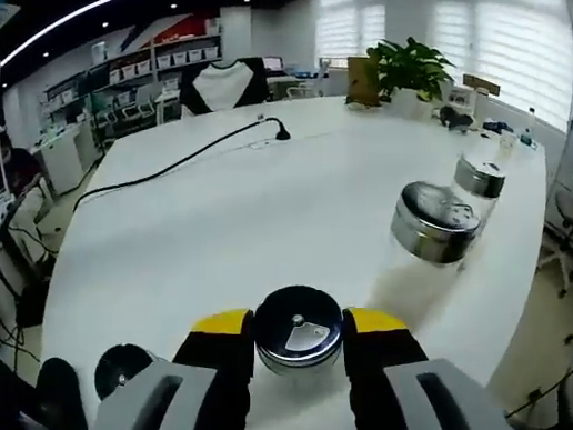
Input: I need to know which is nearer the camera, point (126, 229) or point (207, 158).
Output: point (126, 229)
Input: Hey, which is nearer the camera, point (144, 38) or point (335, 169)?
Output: point (335, 169)
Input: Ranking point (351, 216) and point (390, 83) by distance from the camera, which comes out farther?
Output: point (390, 83)
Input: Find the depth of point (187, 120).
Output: 88.8 cm
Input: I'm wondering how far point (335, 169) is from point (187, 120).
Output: 77.0 cm
